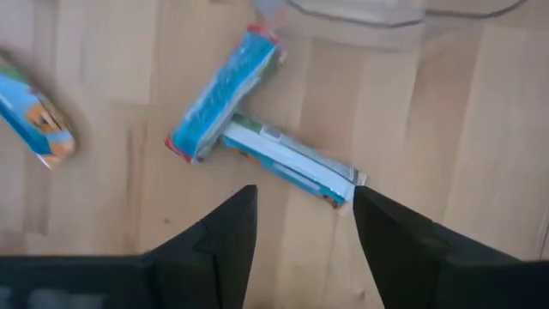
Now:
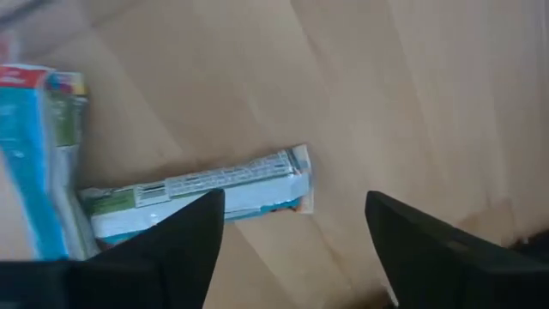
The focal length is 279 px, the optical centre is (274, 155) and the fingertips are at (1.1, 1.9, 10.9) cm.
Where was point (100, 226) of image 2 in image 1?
[230, 130]
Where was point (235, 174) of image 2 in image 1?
[321, 158]
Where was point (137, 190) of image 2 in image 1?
[265, 126]
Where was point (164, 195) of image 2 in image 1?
[277, 138]
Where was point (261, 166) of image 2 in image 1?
[337, 165]
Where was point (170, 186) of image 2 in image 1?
[283, 137]
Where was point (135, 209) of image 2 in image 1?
[256, 135]
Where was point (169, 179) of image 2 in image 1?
[284, 135]
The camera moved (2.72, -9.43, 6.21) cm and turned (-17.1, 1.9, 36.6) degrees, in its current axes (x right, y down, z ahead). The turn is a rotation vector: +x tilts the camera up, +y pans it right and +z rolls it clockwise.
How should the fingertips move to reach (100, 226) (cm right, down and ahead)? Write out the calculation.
In image 1: (230, 130)
Lens distortion: small
Corrected for the turn = (230, 130) rotated by (17.1, -1.9, -36.6) degrees = (185, 84)
Shift in y = 84 - 226 = -142 px
Pixels from centre = 84 - 155 = -71 px
Depth = (focal length * move down - pixels from centre * move ahead) / shift = (279 * (-9.43) - (-71) * 6.21) / (-142) = (-2630.97 - (-440.91)) / (-142) = -2190.06 / (-142) = 15.4 cm
Right of the camera = (x - centre x) * depth / focal length = (100 - 274) * 15.4 / 279 = -9.6 cm
Down from the camera = (y - centre y) * depth / focal length = (226 - 155) * 15.4 / 279 = 3.9 cm
Offset = (right, down, depth) - fingertips = (-9.6, 3.9, 15.4) - (1.1, 1.9, 10.9) = (-10.7, 2.0, 4.5) cm
Between the fingers? no
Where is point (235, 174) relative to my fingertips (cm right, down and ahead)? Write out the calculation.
In image 1: (321, 158)
Lens distortion: small
Corrected for the turn = (321, 158) rotated by (17.1, -1.9, -36.6) degrees = (280, 51)
Shift in y = 51 - 174 = -123 px
Pixels from centre = 51 - 155 = -104 px
Depth = (focal length * move down - pixels from centre * move ahead) / shift = (279 * (-9.43) - (-104) * 6.21) / (-123) = (-2630.97 - (-645.84)) / (-123) = -1985.13 / (-123) = 16.1 cm
Right of the camera = (x - centre x) * depth / focal length = (235 - 274) * 16.1 / 279 = -2.3 cm
Down from the camera = (y - centre y) * depth / focal length = (174 - 155) * 16.1 / 279 = 1.1 cm
Offset = (right, down, depth) - fingertips = (-2.3, 1.1, 16.1) - (1.1, 1.9, 10.9) = (-3.4, -0.8, 5.2) cm
Between the fingers? no
